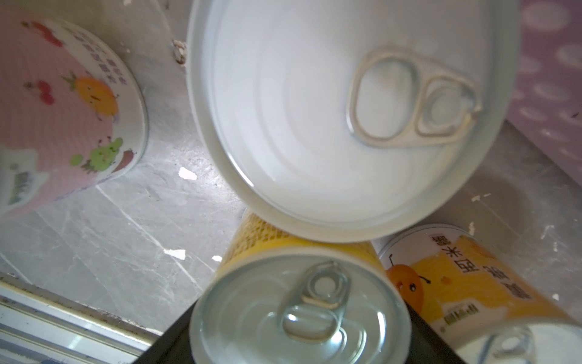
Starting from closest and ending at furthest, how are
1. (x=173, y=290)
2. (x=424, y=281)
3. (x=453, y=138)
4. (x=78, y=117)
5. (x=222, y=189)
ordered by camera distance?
1. (x=453, y=138)
2. (x=78, y=117)
3. (x=424, y=281)
4. (x=222, y=189)
5. (x=173, y=290)

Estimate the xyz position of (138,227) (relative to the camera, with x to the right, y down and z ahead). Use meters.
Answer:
(-0.104, 0.027, 0.133)

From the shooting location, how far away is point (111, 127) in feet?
0.298

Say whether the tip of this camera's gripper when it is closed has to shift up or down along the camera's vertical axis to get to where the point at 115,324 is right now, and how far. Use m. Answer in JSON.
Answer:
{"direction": "down", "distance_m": 0.054}

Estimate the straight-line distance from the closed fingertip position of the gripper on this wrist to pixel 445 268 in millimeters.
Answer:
72

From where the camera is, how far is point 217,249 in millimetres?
137

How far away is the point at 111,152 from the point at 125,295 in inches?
4.57

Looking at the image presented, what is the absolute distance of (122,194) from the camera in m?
0.125

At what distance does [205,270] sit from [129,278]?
57mm

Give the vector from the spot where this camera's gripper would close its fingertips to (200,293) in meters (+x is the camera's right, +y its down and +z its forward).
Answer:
(-0.072, 0.025, 0.055)

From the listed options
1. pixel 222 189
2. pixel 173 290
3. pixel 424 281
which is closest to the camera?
pixel 424 281

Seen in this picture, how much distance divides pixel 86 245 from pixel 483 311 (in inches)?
8.74

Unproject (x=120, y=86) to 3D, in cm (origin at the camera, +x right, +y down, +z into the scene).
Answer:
(-8.3, -4.2, 9.6)

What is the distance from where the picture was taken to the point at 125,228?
0.133 metres

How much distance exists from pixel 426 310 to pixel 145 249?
0.167 m

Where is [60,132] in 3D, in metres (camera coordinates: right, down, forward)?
(-0.083, -0.016, 0.071)

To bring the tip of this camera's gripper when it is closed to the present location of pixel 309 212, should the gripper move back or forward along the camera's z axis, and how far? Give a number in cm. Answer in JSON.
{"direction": "back", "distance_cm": 3.5}

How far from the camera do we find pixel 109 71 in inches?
3.62

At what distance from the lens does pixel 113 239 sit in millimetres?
136

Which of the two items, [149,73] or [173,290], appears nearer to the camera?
[149,73]

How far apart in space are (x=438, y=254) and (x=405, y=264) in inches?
0.66

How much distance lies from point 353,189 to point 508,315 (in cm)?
7.8

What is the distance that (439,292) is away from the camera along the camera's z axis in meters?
0.091

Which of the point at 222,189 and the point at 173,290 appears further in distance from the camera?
the point at 173,290

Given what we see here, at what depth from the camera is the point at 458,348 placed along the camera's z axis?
0.077 m

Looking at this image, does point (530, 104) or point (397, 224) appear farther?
point (530, 104)

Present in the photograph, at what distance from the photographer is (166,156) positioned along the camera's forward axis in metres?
0.117
